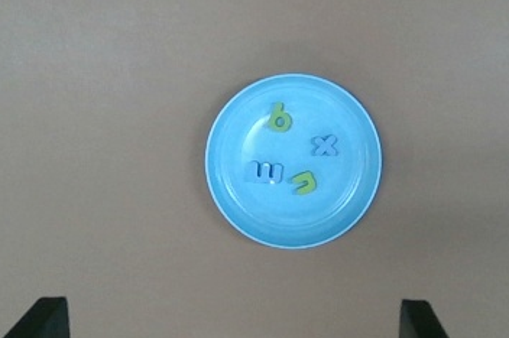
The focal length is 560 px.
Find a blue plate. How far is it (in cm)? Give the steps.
Position in the image: (291, 143)
Edge pixels: (206, 161), (381, 161)
Apparent span = 381 − 206 = 175 px
True span ≈ 19.9 cm
Distance from the camera = focal length × true span ÷ apparent span = 560 × 19.9 ÷ 175 = 63.7 cm
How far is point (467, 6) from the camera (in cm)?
65.6
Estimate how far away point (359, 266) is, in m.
0.668
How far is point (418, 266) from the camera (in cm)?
66.9
